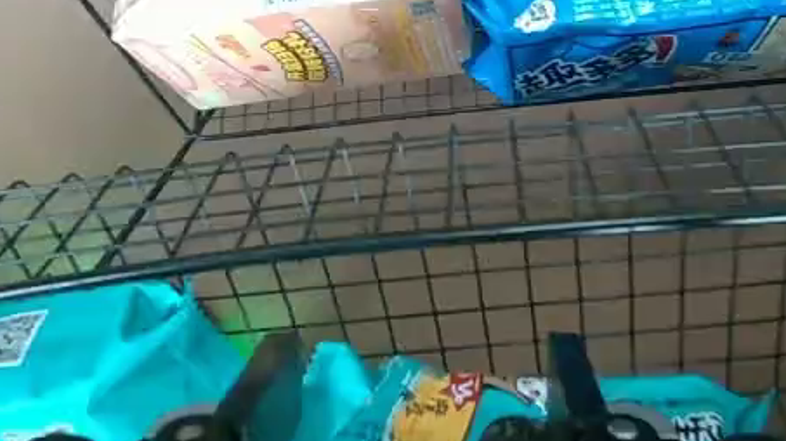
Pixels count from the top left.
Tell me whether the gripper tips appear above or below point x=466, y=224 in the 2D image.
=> In the 2D image, the gripper tips are below point x=466, y=224.
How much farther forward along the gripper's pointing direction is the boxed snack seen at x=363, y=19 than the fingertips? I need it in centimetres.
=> Roughly 15.3 cm.
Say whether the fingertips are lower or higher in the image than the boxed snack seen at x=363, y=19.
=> In the image, the fingertips appear lower than the boxed snack seen at x=363, y=19.
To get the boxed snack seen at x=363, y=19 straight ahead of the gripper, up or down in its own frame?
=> The gripper should go up.
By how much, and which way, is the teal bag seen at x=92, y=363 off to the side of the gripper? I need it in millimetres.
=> Should be 83 mm left.
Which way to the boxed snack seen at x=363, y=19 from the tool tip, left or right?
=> Left, no doubt.
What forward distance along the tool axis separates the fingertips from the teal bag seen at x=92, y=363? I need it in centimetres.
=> The teal bag seen at x=92, y=363: 0.8 cm.
